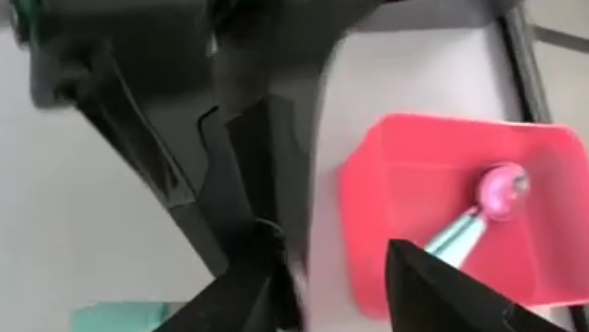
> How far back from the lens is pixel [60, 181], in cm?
29.0
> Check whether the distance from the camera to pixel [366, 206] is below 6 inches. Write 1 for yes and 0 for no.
0
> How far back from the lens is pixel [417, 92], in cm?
42.2
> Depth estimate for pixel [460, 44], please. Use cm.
46.3
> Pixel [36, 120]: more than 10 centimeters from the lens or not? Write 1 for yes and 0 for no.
1
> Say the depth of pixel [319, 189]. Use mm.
356
